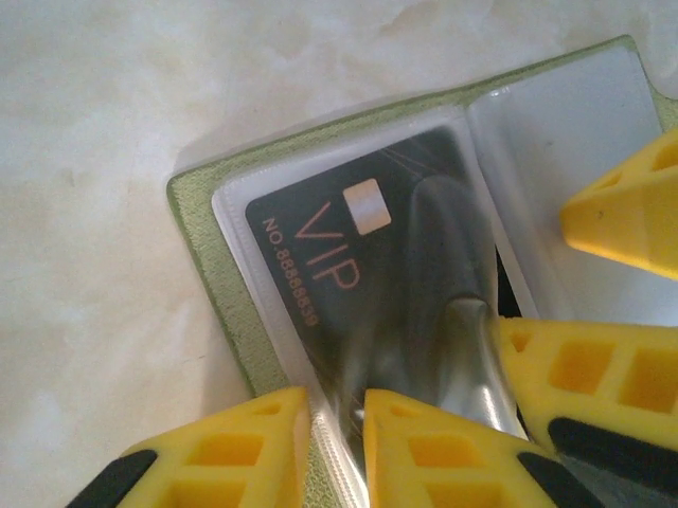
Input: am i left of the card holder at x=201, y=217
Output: No
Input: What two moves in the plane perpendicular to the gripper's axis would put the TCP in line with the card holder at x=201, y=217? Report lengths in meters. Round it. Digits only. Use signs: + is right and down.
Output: -0.03, -0.04
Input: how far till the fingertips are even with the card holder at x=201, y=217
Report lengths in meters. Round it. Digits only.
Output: 0.02
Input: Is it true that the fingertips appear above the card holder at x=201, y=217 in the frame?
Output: No
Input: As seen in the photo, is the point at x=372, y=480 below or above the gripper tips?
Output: Below
